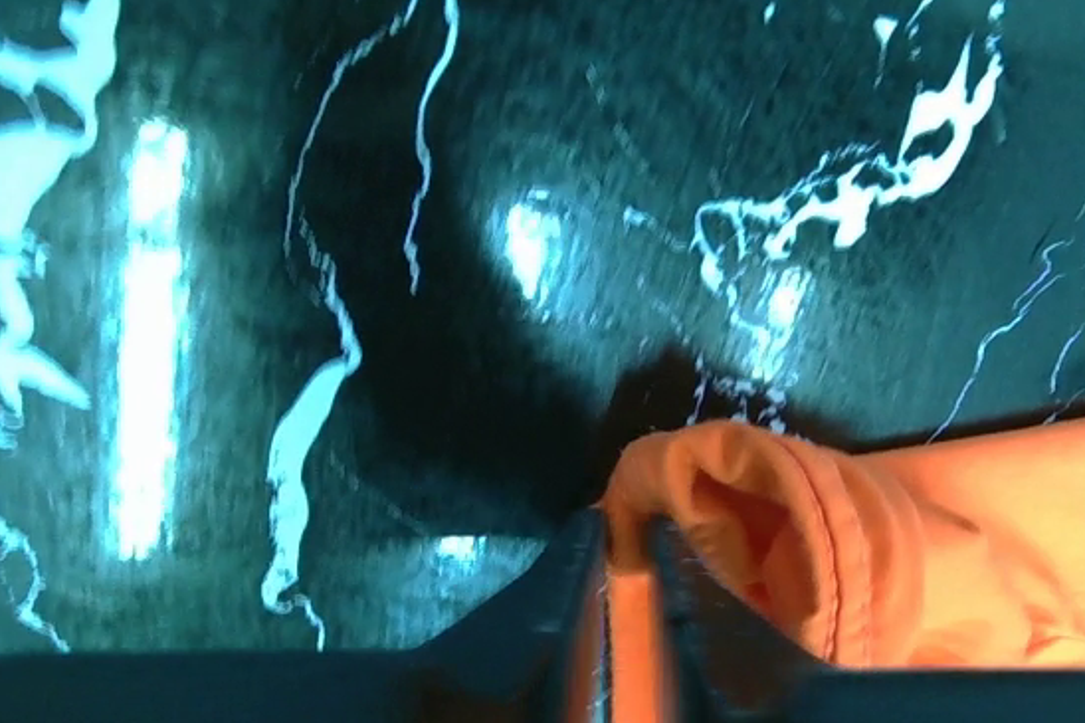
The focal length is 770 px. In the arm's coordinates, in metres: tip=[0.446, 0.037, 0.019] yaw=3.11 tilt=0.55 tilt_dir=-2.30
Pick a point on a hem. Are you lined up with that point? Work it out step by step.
Hem: at (790, 545)
Where the gripper would land: (624, 533)
Error right in the picture ~ 0.024 m
Error up in the picture ~ 0.005 m
Picture right, in the arm's axes = (cos(yaw), sin(yaw)) = (cos(3.11), sin(3.11)) = (-1.000, 0.032)
Picture up, in the arm's axes = (-sin(yaw), cos(yaw)) = (-0.032, -1.000)
Move = error right * picture right + error up * picture up = 0.024 * (-1.000, 0.032) + 0.005 * (-0.032, -1.000) = (-0.024, -0.004) m
Goal = tip + move = (0.446, 0.037) + (-0.024, -0.004) = (0.422, 0.033) m
Length of the move = sqrt((-0.024)**2 + (-0.004)**2) = 0.024 m
Lined up (within 0.02 m)? 0.024 >= 0.02, so no
